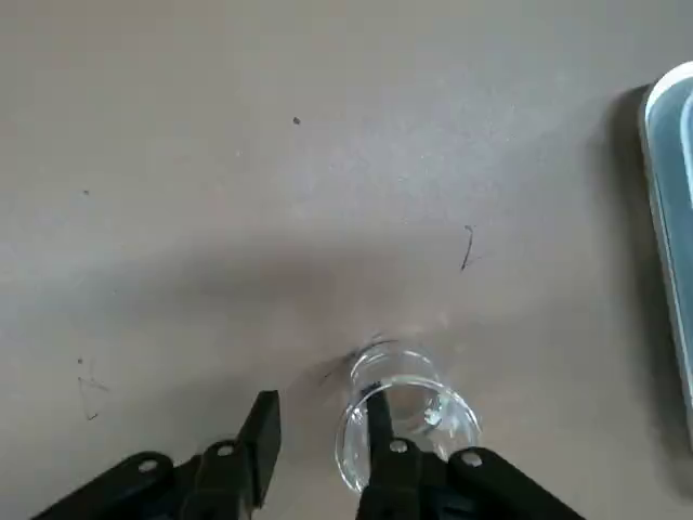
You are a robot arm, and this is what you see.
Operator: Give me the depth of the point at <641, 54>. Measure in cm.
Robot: It's 18.3 cm away.
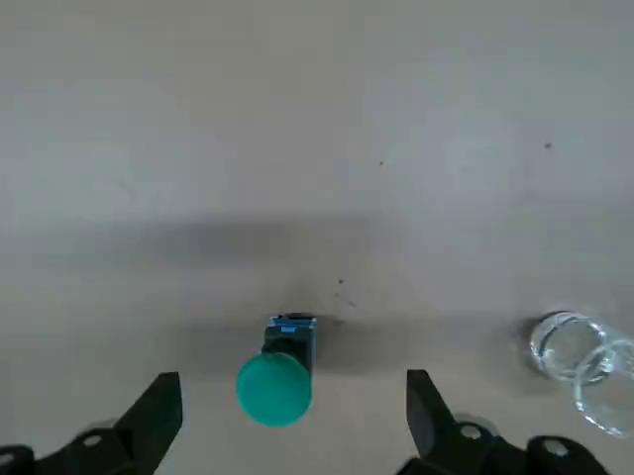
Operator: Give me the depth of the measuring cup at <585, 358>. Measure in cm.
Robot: It's 24.7 cm away.
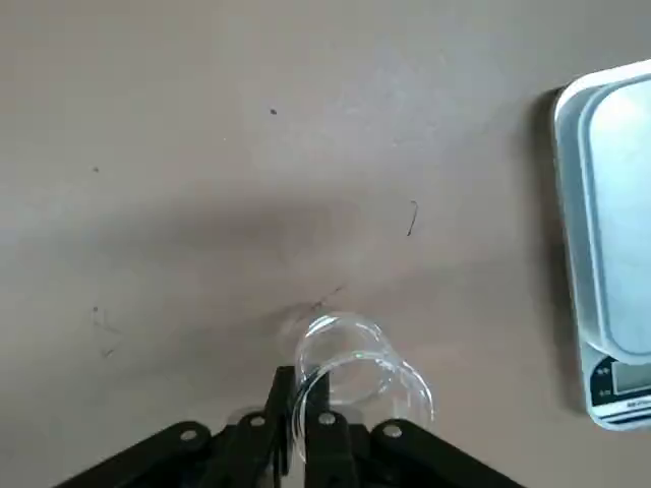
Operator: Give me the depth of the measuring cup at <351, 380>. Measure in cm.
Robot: It's 22.4 cm away.
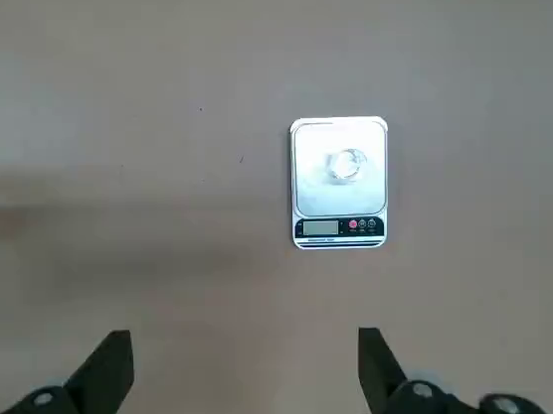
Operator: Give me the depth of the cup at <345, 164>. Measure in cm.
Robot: It's 57.5 cm away.
